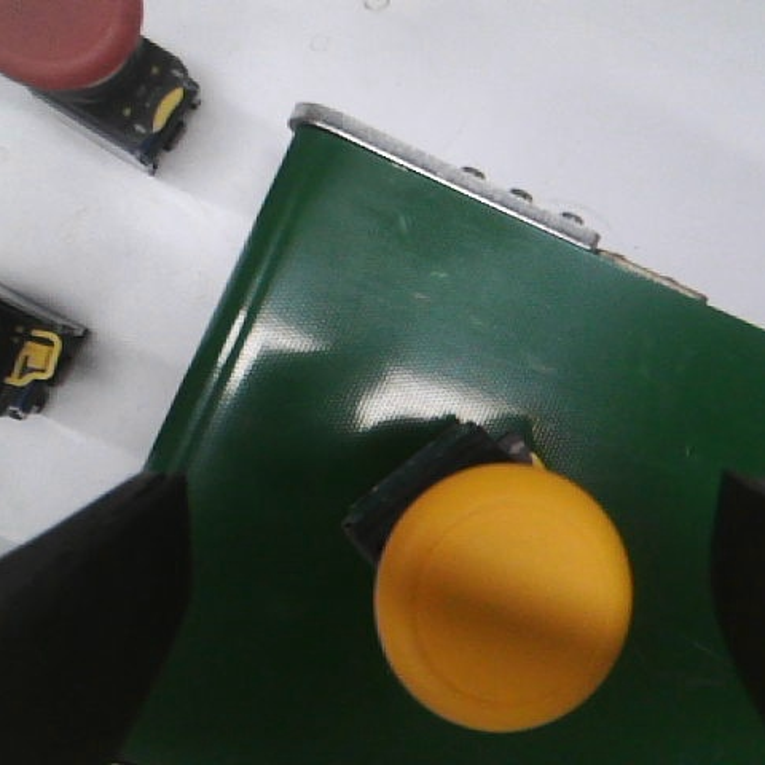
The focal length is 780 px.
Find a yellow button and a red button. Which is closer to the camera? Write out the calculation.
Yellow button: at (504, 588), depth ≈ 11.1 cm
Red button: at (47, 43), depth ≈ 17.1 cm
Depths: 11.1 < 17.1
Closer to the camera: yellow button
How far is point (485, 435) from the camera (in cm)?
16.5
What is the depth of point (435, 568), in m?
0.110
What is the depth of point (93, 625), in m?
0.079
